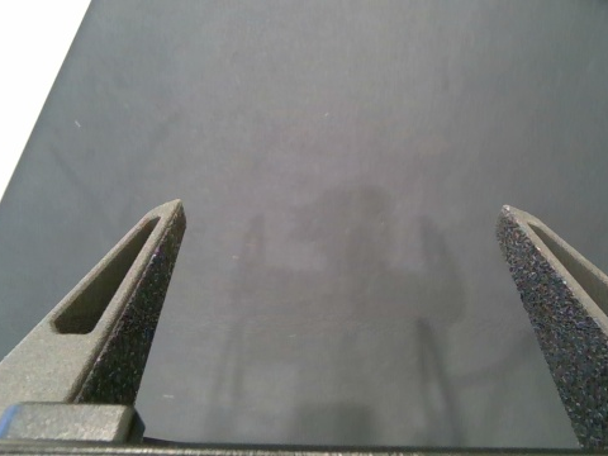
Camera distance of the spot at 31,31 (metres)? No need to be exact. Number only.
0.34
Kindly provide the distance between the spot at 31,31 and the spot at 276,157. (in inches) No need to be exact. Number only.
10
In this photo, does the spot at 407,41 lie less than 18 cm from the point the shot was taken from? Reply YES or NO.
NO
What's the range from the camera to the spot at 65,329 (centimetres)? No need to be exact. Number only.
8
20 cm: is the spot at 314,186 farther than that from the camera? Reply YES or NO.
YES
